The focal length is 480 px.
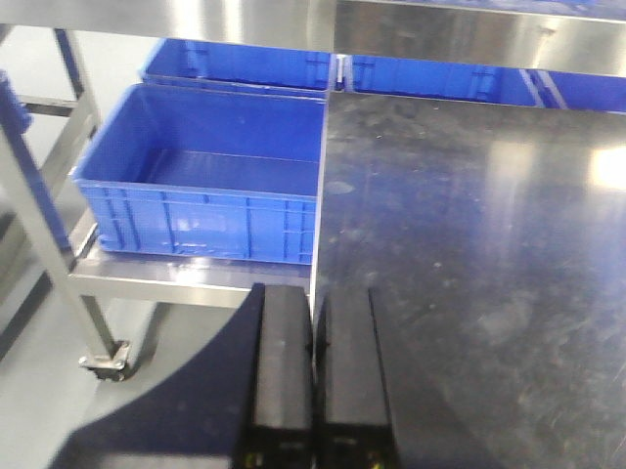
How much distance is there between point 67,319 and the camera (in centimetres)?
122.2

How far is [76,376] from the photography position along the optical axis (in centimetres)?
111.9

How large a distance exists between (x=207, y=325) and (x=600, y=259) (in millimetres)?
1006

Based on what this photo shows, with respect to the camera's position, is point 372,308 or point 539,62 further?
point 539,62

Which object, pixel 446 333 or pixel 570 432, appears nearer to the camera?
pixel 570 432

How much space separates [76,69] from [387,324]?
4.705 ft

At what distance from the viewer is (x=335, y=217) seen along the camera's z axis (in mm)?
391

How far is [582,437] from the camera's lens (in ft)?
0.884

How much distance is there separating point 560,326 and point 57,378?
1.115 meters

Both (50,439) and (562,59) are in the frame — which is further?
(50,439)

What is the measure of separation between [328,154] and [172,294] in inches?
20.17

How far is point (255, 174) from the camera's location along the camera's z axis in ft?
3.485

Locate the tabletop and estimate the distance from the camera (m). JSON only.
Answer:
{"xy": [469, 273], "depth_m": 0.355}

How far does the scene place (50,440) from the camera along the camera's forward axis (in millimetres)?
1012

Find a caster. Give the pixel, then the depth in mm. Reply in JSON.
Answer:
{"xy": [107, 361], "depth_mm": 1071}

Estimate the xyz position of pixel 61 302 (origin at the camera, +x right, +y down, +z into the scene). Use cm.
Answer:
(-61.4, 22.8, 125.5)

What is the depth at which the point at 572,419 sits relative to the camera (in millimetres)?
278

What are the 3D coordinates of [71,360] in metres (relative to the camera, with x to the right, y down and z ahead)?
(-0.536, 0.345, 1.147)

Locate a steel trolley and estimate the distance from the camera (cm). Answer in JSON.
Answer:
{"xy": [186, 273], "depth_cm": 85.6}

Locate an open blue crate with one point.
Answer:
(196, 186)

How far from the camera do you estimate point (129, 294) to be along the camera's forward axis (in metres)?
0.864
